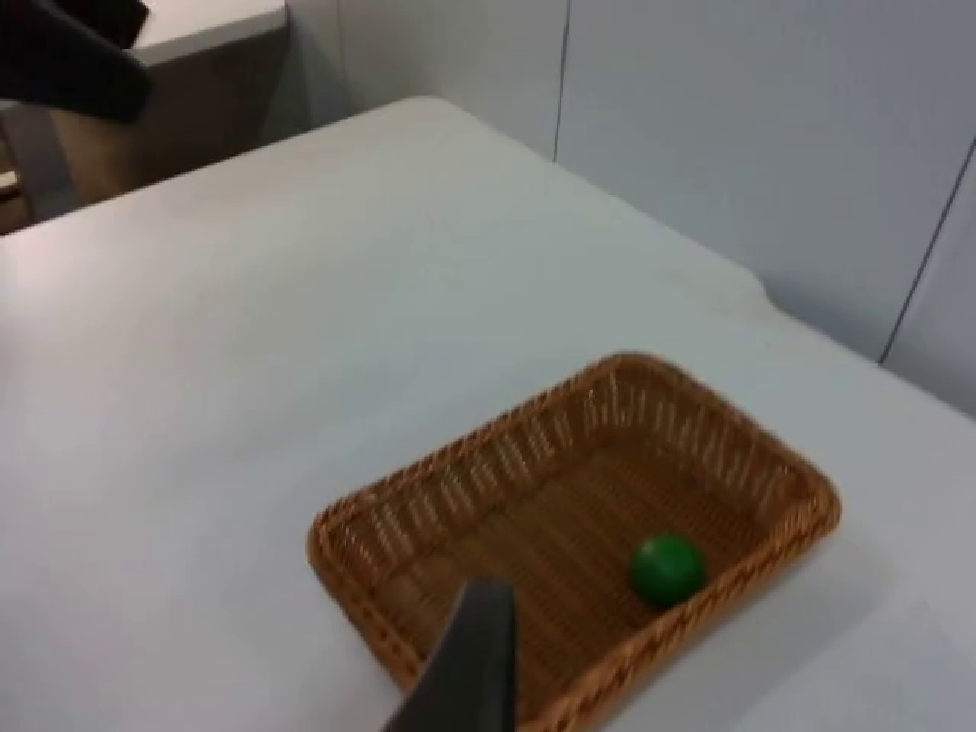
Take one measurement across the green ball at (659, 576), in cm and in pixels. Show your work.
True size ≈ 4.4 cm
Endpoints: (640, 596), (692, 544)
Size in pixels = √((692 - 640)² + (596 - 544)²) = 74 px
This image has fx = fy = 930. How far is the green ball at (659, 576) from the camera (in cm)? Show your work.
Depth = focal length × true size / size in pixels = 930 × 4.4 / 74 = 55.3 cm
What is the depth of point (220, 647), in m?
0.550
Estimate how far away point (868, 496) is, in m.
0.661
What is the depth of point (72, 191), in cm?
126.6
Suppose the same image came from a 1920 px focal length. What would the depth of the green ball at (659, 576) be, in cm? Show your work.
Depth = focal length × true size / size in pixels = 1920 × 4.4 / 74 = 114.2 cm
